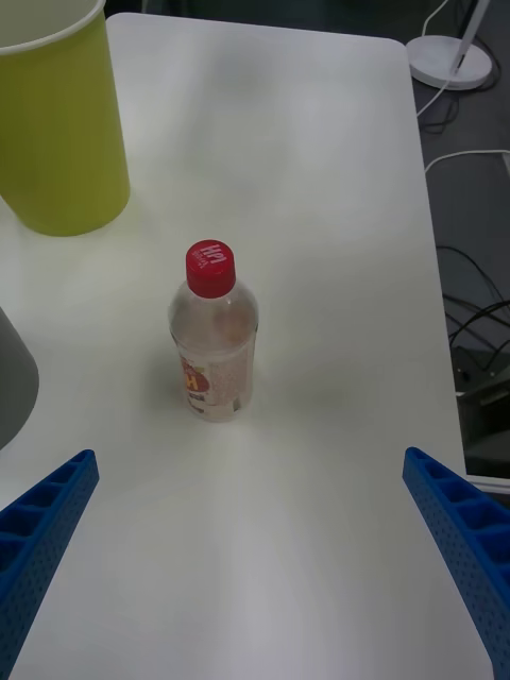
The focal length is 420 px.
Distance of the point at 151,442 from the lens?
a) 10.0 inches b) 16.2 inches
b
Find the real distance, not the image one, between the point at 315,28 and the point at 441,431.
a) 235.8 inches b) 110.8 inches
b
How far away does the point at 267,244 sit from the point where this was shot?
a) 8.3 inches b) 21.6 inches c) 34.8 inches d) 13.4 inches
b
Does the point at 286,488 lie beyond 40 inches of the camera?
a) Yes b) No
b
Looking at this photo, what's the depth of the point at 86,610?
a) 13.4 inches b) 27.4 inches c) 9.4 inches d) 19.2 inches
a
